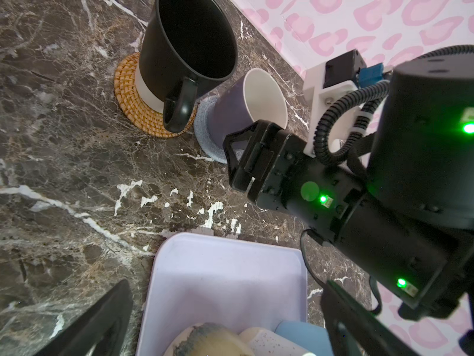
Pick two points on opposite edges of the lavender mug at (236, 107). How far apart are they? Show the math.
Real size ≈ 11.1 cm
Edge pixels: (208, 116), (282, 94)
Size in the image = √((282 - 208)² + (116 - 94)²) = 77 px
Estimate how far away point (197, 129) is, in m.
0.289
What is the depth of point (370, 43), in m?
0.471
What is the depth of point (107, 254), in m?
0.203
